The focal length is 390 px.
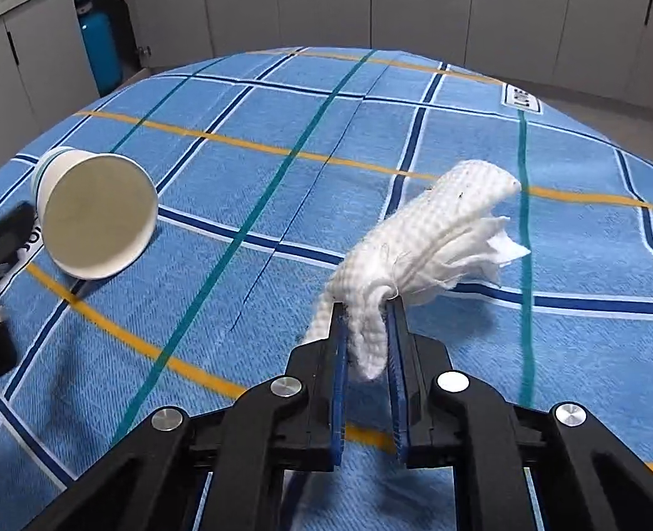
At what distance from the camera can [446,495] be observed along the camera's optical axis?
0.390 feet

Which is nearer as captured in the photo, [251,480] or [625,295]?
[251,480]

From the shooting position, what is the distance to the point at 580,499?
43mm

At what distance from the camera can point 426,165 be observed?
0.24 metres

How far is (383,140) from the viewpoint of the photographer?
25.8cm

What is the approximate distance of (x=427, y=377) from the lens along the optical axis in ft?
0.26

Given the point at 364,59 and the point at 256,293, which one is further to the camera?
the point at 364,59

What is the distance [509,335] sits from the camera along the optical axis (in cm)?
15.5

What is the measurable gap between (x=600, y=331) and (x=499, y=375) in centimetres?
5.6

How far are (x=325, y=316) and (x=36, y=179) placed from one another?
0.648 feet

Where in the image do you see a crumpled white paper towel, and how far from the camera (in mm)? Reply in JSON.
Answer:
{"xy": [429, 224], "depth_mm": 124}

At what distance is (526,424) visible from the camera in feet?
0.22

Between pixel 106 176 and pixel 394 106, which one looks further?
pixel 394 106

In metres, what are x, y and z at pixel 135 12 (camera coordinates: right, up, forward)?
(-1.086, 1.309, 1.581)

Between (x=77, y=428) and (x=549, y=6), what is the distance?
1.85 meters

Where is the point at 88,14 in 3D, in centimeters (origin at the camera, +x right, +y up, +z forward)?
(-126.1, 119.8, 137.8)

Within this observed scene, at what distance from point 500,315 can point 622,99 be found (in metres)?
1.97

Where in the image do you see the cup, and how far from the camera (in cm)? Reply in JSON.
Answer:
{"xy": [94, 224], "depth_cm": 18.0}

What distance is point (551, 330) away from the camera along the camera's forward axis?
15.2 cm
